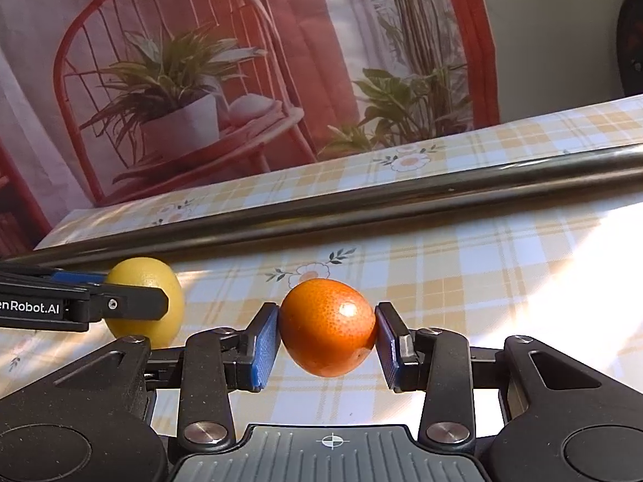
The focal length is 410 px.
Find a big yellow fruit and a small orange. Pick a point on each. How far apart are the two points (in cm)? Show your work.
Big yellow fruit: pixel (133, 272), depth ≈ 22.7 cm
Small orange: pixel (326, 321), depth ≈ 12.2 cm
Offset across the image ≈ 11.7 cm
Depth offset = 22.7 - 12.2 = 10.5 cm
Total distance = √(offset across the image² + depth offset²) = √(11.7² + 10.5²) = 15.7 cm
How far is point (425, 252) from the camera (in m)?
0.278
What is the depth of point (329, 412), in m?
0.198
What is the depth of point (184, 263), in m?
0.363
